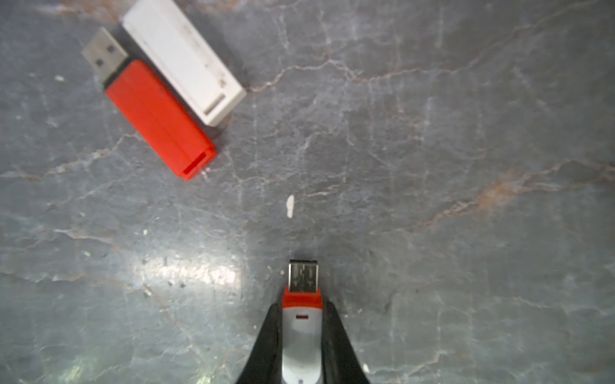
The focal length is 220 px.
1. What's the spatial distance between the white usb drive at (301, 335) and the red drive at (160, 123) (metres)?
Estimated: 0.091 metres.
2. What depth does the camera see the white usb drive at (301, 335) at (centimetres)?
It's roughly 8.6 centimetres from the lens.
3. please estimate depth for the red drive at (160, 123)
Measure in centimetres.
Maybe 7.5 centimetres.
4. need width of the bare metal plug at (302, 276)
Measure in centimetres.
Somewhere near 1.2 centimetres.
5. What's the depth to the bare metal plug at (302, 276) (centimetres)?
About 9.0 centimetres from the camera.
